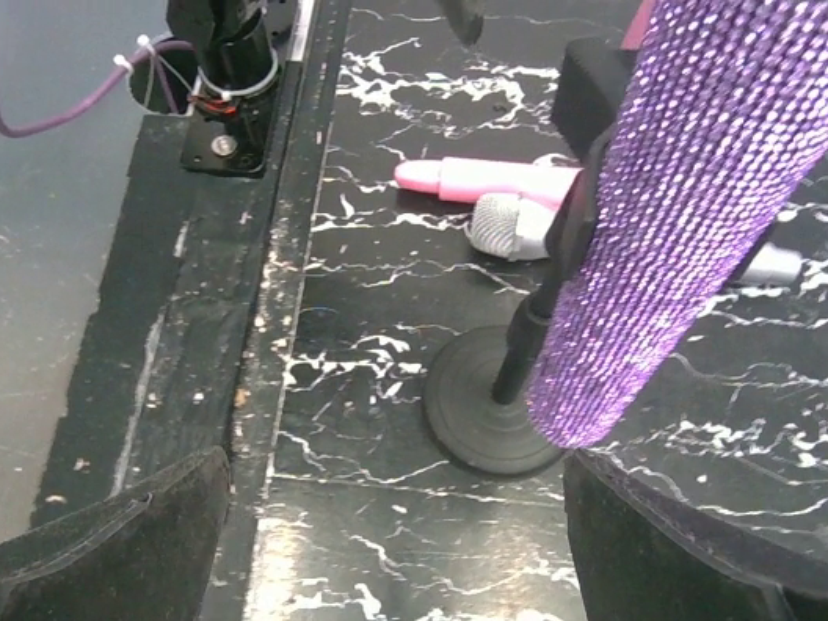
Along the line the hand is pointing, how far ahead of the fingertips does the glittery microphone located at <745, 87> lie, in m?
0.024
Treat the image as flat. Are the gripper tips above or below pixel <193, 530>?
above
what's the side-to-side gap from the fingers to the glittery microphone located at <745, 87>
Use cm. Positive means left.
-6.0
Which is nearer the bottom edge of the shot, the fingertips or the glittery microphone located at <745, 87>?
the fingertips
